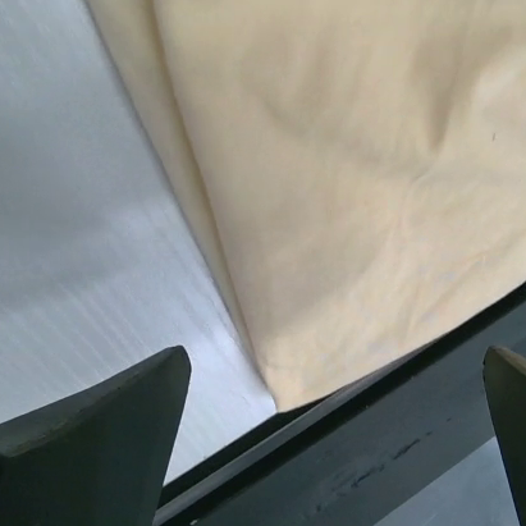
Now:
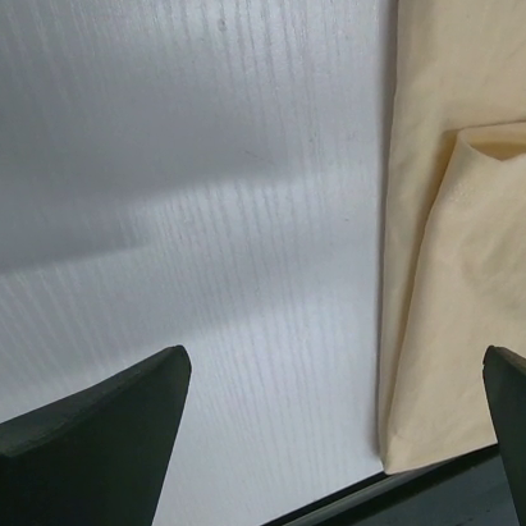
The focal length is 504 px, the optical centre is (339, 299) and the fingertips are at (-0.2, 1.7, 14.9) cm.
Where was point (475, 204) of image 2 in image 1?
out of view
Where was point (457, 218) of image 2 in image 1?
[205, 20]
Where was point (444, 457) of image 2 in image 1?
[352, 378]
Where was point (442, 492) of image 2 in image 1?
[380, 411]
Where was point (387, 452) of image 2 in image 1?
[270, 387]
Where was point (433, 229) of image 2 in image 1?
[171, 49]
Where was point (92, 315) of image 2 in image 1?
out of view
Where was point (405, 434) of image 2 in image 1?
[282, 361]
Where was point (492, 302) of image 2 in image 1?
[340, 158]
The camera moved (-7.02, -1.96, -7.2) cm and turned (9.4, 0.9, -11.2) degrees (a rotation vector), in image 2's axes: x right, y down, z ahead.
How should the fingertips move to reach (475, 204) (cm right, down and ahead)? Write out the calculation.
Same point in image 1: out of view, so can't triangulate
Estimated depth ~ 20.2 cm
Right of the camera = (x - centre x) * depth / focal length = (475 - 339) * 20.2 / 504 = 5.5 cm
Down from the camera = (y - centre y) * depth / focal length = (204 - 299) * 20.2 / 504 = -3.8 cm
Offset = (right, down, depth) - fingertips = (5.5, -3.8, 20.2) - (-0.2, 1.7, 14.9) = (5.7, -5.5, 5.3) cm
Is that point where the fingertips would close? no
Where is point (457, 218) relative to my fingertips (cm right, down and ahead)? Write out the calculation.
Same point in image 1: (205, 20)
Lens distortion: small
With the camera's turn undone = (205, 20) rotated by (-9.4, -0.9, 11.2) degrees = (252, 99)
Disparity in x = 252 - 457 = -205 px
Pixels from centre = 252 - 339 = -87 px
Depth = (focal length * move right - pixels from centre * move ahead) / disparity = (504 * (-7.02) - (-87) * (-7.2)) / (-205) = (-3538.08 - 626.4) / (-205) = -4164.48 / (-205) = 20.3 cm
Right of the camera = (x - centre x) * depth / focal length = (457 - 339) * 20.3 / 504 = 4.8 cm
Down from the camera = (y - centre y) * depth / focal length = (218 - 299) * 20.3 / 504 = -3.3 cm
Offset = (right, down, depth) - fingertips = (4.8, -3.3, 20.3) - (-0.2, 1.7, 14.9) = (5.0, -5.0, 5.4) cm
Is that point where the fingertips would close? no
